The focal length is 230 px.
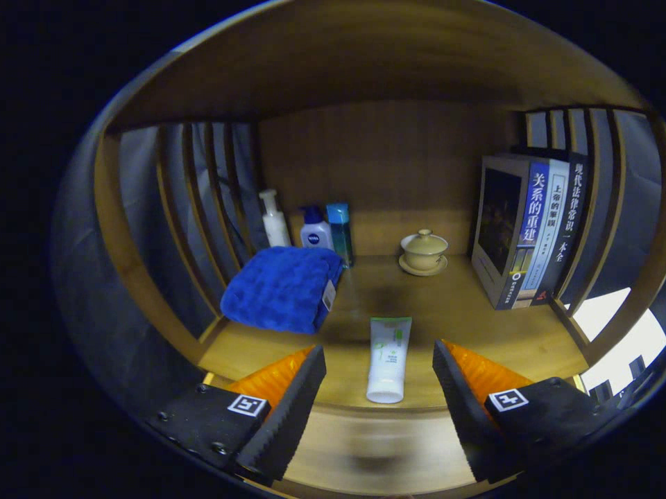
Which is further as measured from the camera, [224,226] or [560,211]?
[224,226]

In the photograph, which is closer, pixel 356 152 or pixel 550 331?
pixel 550 331

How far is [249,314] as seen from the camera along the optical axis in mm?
317

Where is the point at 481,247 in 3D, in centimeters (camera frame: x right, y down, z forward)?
(27.7, -0.8, 36.3)

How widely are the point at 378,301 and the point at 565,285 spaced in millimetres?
323

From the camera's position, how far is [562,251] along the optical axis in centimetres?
19.7

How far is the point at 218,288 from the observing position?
34.9 cm

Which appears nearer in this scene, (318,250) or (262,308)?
(262,308)

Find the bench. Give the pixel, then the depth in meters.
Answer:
(498, 333), 0.235 meters

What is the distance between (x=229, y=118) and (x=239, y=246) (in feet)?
0.948

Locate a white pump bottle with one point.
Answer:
[274,221]

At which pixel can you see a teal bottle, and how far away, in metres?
(340, 228), 0.435 metres

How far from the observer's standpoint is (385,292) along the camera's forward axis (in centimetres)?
38.5

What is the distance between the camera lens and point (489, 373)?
0.076m

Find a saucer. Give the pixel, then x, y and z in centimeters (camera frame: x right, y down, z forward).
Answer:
(427, 273), at (17.3, 5.1, 39.3)

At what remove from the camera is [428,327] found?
286mm

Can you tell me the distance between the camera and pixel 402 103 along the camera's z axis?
0.344 meters

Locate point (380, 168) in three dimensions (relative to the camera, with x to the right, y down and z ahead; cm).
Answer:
(8.9, -18.7, 42.4)

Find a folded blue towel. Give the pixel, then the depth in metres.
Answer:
(282, 287), 0.340 metres

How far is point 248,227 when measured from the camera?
1.437 feet

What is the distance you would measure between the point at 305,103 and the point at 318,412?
55.8 cm

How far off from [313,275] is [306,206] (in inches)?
7.14
